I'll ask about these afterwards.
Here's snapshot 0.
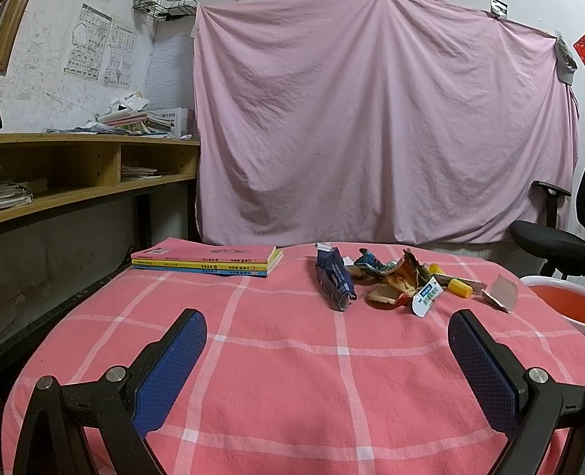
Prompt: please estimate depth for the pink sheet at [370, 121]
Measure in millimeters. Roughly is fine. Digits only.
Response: 1058

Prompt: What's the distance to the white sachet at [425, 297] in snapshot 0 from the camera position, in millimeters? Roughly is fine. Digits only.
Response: 290

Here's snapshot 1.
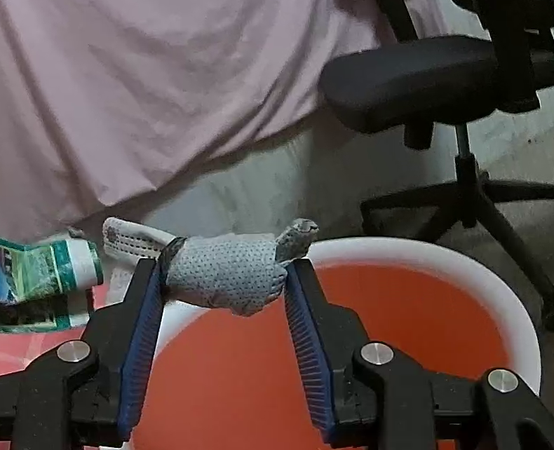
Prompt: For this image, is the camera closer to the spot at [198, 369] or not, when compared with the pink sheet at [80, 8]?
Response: Yes

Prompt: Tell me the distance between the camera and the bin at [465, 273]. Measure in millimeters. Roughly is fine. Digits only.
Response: 292

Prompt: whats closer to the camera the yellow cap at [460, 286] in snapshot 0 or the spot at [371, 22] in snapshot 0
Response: yellow cap at [460, 286] in snapshot 0

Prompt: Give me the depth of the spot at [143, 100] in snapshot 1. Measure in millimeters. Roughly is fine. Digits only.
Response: 911

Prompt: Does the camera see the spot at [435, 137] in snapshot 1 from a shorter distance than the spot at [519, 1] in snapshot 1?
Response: No

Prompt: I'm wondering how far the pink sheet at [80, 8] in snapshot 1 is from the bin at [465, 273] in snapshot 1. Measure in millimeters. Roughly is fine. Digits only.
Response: 900

